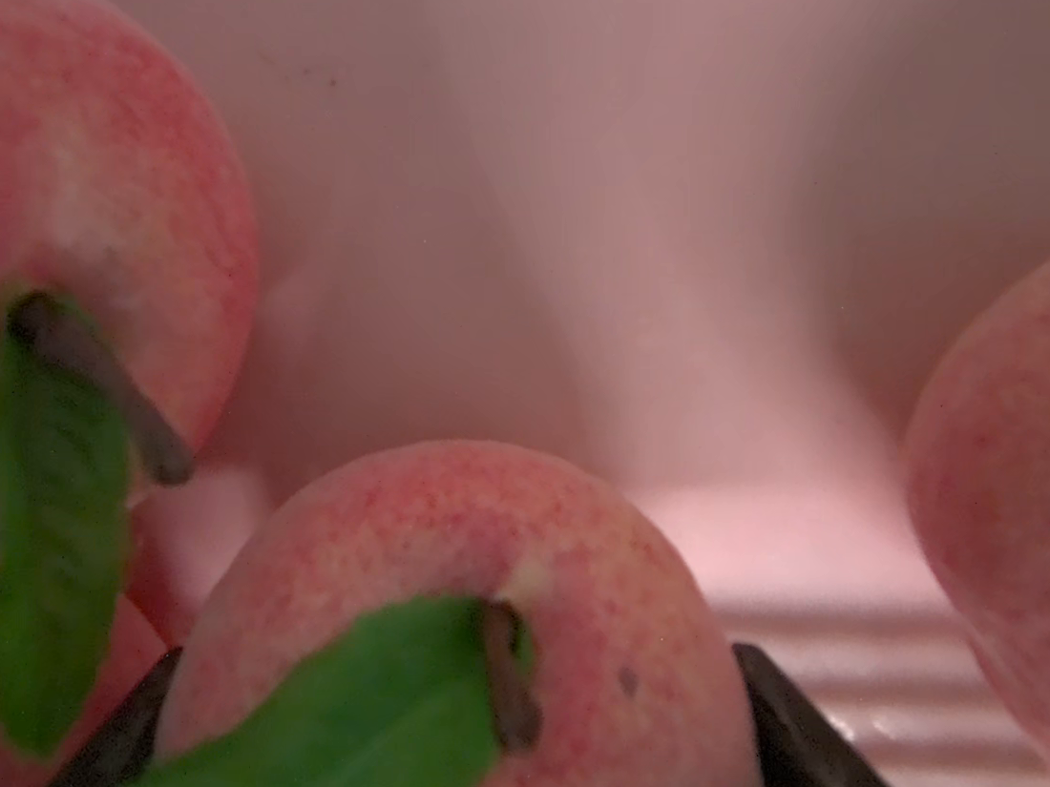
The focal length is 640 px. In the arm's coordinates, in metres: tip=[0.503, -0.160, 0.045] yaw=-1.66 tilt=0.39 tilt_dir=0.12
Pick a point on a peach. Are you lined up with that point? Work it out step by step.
Peach: pixel (593, 620)
Spot straight below the gripper: (472, 575)
Gap right in the picture ~ 0.017 m
Gap up in the picture ~ 0.022 m (measured parallel to the ground, though from here the point appears below the landing spot)
Picture right, in the arm's axes = (cos(yaw), sin(yaw)) = (cos(-1.66), sin(-1.66)) = (-0.089, -0.996)
Picture up, in the arm's axes = (-sin(yaw), cos(yaw)) = (0.996, -0.089)
Move = gap right * picture right + gap up * picture up = 0.017 * (-0.089, -0.996) + 0.022 * (0.996, -0.089) = (0.020, -0.019) m
Goal = tip + move = (0.503, -0.160) + (0.020, -0.019) = (0.523, -0.179) m
Length of the move = sqrt(0.020**2 + (-0.019)**2) = 0.028 m
Lined up (within 0.02 m)? 0.028 >= 0.02, so no
